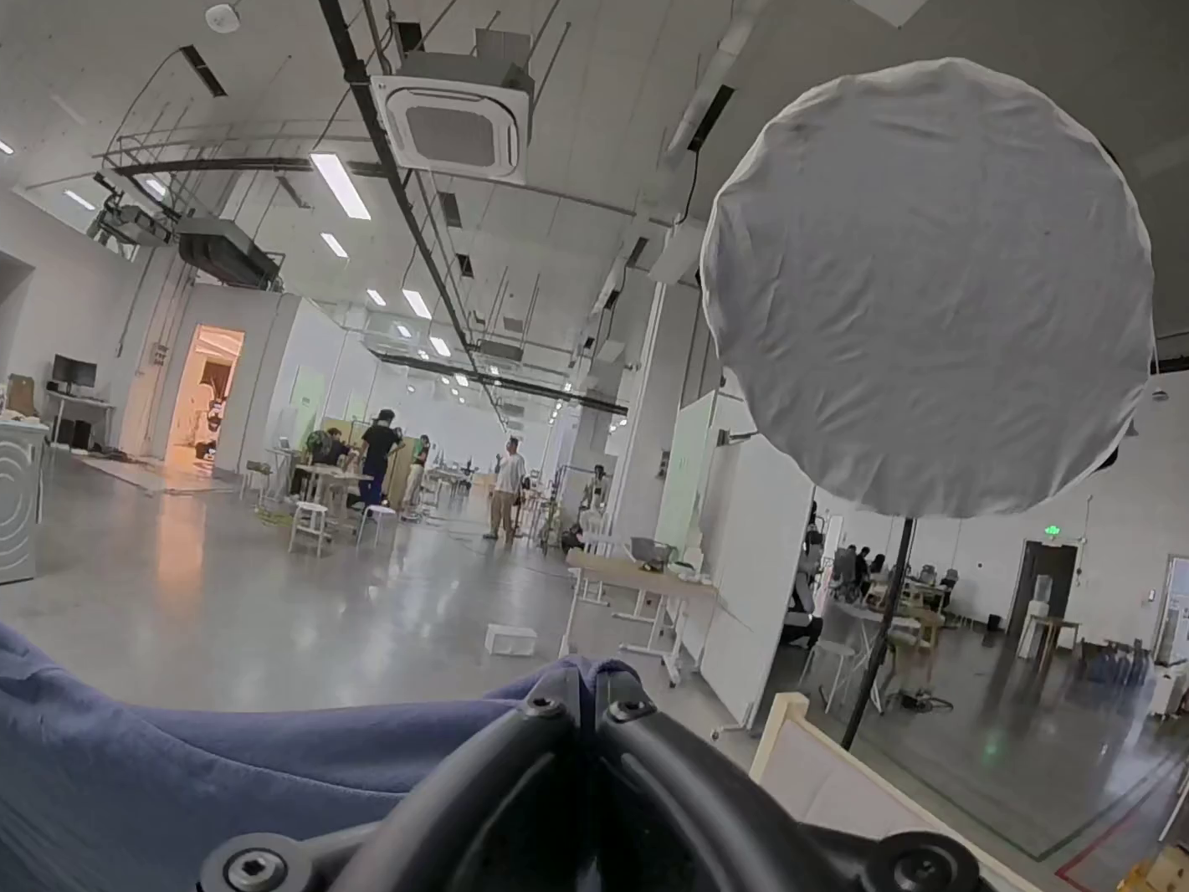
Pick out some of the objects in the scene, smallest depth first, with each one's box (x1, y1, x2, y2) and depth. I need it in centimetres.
ceiling air conditioner: [371, 50, 534, 183], 233.7 cm
wooden table: [559, 548, 718, 685], 309.9 cm
ceiling air conditioner: [177, 216, 279, 289], 451.0 cm
white stool: [288, 501, 327, 557], 472.9 cm

